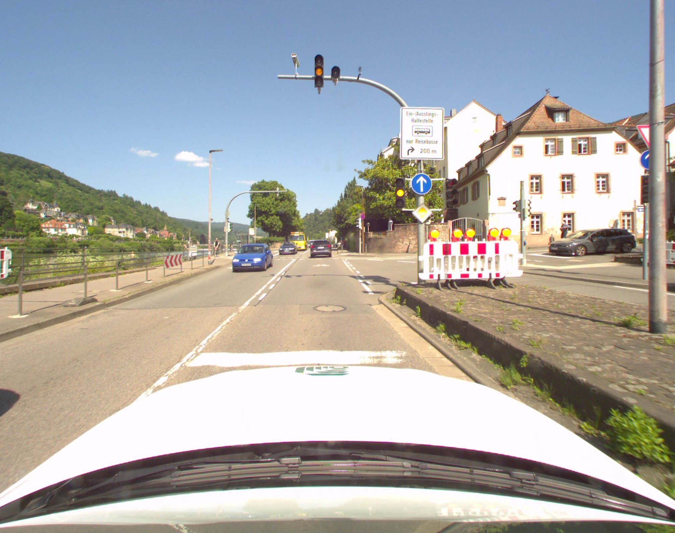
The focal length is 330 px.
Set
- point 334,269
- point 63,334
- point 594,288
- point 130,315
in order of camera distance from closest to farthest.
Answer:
point 63,334
point 130,315
point 594,288
point 334,269

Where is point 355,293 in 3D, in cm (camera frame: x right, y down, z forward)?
(48, 73, 945)

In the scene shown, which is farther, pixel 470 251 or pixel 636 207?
pixel 636 207

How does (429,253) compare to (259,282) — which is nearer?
(429,253)

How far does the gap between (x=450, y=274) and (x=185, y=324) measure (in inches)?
225

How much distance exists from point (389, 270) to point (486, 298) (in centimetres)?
921

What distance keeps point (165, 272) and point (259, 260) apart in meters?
4.34

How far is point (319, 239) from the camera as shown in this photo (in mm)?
27008

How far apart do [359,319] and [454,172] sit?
1441 inches

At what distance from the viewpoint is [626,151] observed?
27.0m

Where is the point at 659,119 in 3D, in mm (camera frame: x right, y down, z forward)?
(3728, -1699, 3931)

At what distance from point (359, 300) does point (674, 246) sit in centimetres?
1358

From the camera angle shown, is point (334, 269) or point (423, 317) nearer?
point (423, 317)

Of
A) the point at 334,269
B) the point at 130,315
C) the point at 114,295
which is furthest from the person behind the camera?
the point at 334,269

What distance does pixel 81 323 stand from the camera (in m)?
6.16

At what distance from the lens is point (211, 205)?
1997 cm

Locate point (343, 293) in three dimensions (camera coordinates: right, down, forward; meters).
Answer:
(0.14, 0.73, 9.42)

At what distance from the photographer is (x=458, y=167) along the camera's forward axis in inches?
1512

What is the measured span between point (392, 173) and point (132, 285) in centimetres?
2533

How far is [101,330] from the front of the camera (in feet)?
18.4

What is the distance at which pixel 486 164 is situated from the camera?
29693mm

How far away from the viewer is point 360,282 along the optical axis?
1146cm

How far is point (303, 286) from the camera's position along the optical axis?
10753mm
